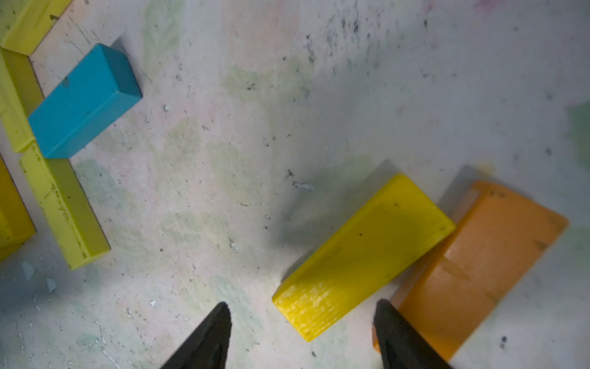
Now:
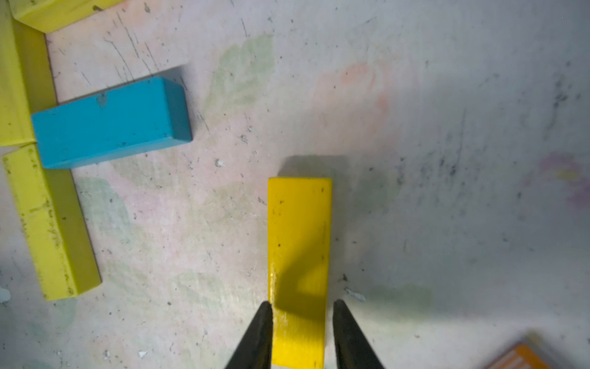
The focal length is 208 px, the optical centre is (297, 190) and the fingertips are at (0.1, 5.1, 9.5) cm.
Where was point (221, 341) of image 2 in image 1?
[208, 271]
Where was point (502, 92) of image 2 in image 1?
out of view
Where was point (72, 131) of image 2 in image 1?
[54, 118]
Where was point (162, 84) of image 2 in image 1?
[101, 50]
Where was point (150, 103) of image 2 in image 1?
[97, 70]
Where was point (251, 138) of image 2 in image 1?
[184, 75]
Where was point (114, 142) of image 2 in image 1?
[82, 113]
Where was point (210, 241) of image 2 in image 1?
[177, 181]
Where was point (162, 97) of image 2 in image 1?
[104, 60]
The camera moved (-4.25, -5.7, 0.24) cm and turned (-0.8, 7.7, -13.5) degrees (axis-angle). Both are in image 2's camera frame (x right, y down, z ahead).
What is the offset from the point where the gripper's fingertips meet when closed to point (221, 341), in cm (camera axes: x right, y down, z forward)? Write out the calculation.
In image 1: (208, 271)
Lens distortion: small
Corrected for the turn = (208, 271) rotated by (0.8, -7.7, 13.5) degrees = (156, 246)
Parallax in y = 246 - 341 = -95 px
Pixels from centre = 246 - 190 = 56 px
Depth = (focal length * move down - pixels from centre * move ahead) / parallax = (208 * (-5.7) - 56 * 0.24) / (-95) = (-1185.6 - 13.44) / (-95) = -1199.04 / (-95) = 12.6 cm
Right of the camera: about -4.6 cm
Down from the camera: about 8.5 cm
Offset = (right, down, depth) - fingertips = (-4.6, 8.5, 12.6) - (0.1, 5.1, 9.5) = (-4.7, 3.4, 3.1) cm
Between the fingers? no
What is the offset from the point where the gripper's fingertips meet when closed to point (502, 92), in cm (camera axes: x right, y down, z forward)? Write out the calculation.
In image 1: out of view, so can't triangulate
Depth: about 9.1 cm
Right of the camera: about 9.0 cm
Down from the camera: about -4.1 cm
Offset = (right, down, depth) - fingertips = (9.0, -4.1, 9.1) - (0.1, 5.1, 9.5) = (8.9, -9.2, -0.4) cm
Between the fingers? no
